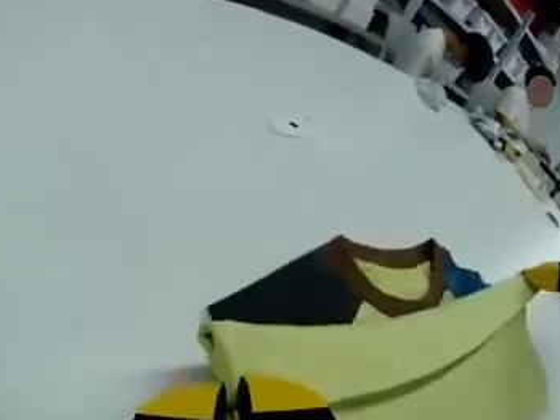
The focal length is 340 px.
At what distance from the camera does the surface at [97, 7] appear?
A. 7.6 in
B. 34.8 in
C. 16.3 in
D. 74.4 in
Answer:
C.
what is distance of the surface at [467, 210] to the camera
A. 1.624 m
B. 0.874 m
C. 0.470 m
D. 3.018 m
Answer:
C.
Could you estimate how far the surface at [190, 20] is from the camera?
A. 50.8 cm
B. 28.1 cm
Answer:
A.
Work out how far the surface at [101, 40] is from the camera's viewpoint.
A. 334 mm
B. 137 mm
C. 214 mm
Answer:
A.
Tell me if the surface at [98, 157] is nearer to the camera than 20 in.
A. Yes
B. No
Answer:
A.
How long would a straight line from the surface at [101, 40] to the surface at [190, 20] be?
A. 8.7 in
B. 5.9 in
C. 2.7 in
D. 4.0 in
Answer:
A.
